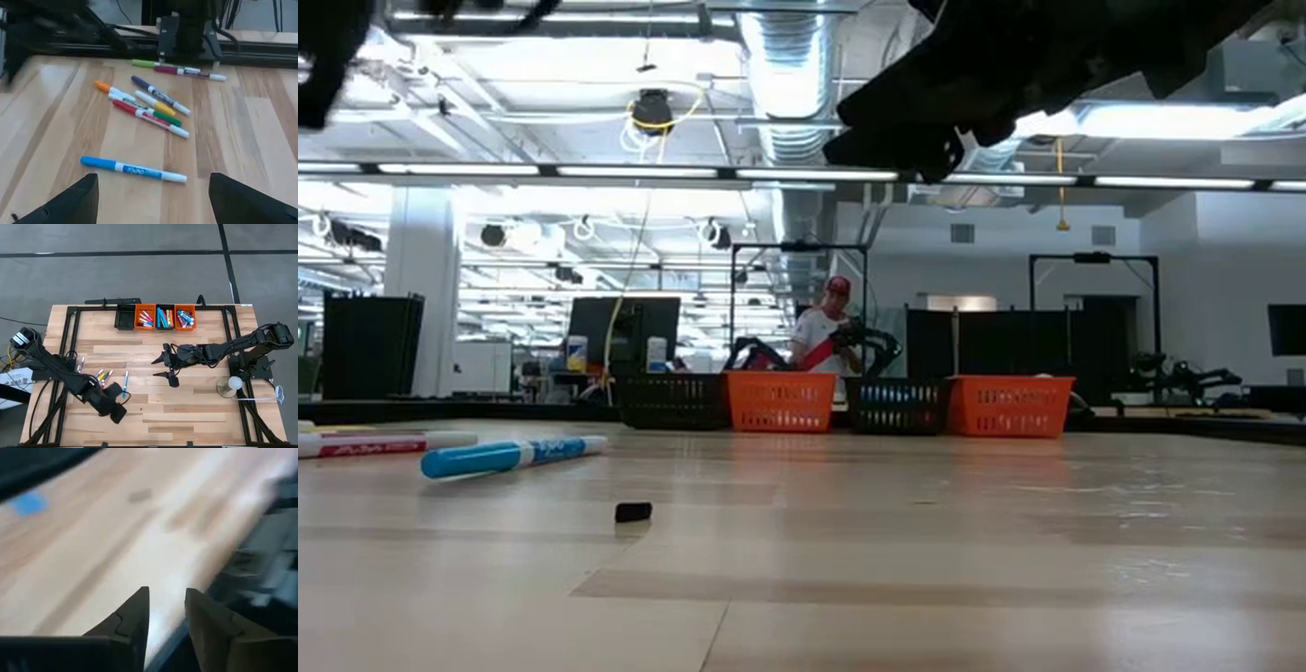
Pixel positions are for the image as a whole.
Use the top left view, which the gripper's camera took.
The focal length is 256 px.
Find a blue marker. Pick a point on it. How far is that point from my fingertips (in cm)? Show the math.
Where the fingertips would meet: at (154, 181), depth ~ 10.9 cm
Blue marker: at (133, 168), depth ~ 31.9 cm
Ahead = object depth - fingertip depth = 31.9 - 10.9 = 21.0 cm
Right of the fingertips ~ -0.6 cm
Down from the fingertips ~ 2.0 cm
Straight-line distance = sqrt(ahead**2 + right**2 + down**2) = sqrt(21.0**2 + (-0.6)**2 + 2.0**2) = 21.1 cm
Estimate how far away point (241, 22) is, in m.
2.660
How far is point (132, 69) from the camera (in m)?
0.504
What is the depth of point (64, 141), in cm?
36.6
